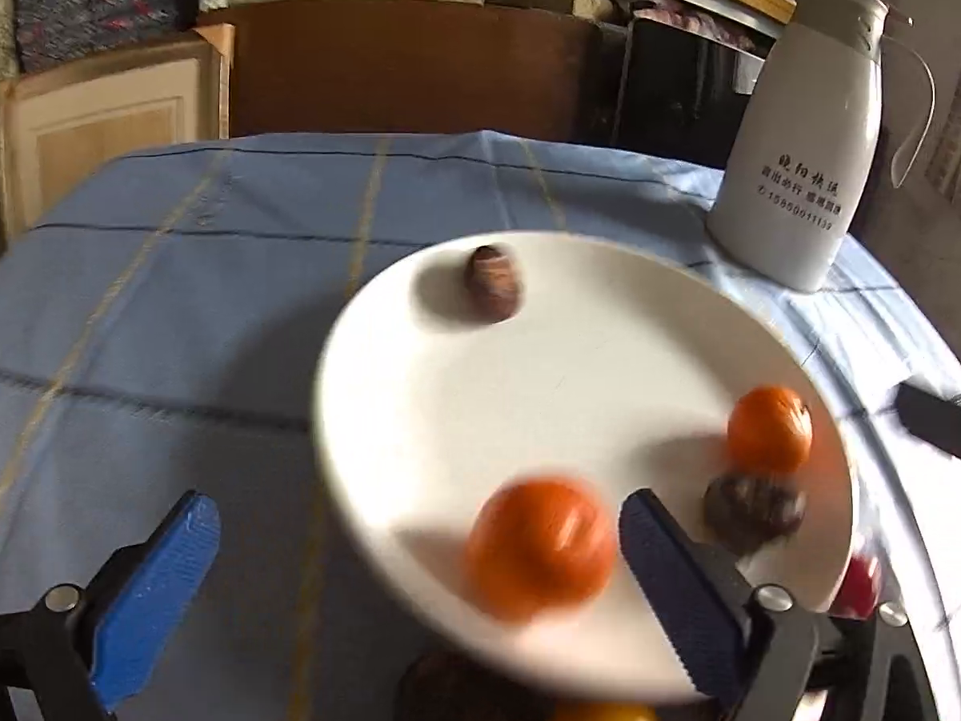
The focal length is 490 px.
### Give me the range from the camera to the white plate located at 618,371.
roughly 24.4 centimetres

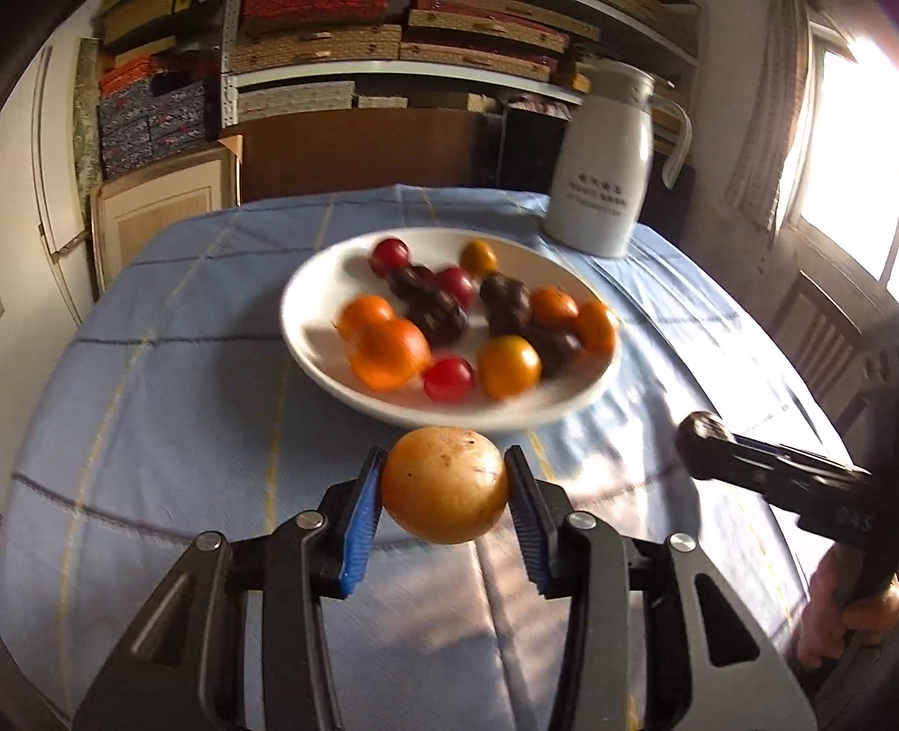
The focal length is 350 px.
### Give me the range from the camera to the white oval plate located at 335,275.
roughly 28.8 centimetres

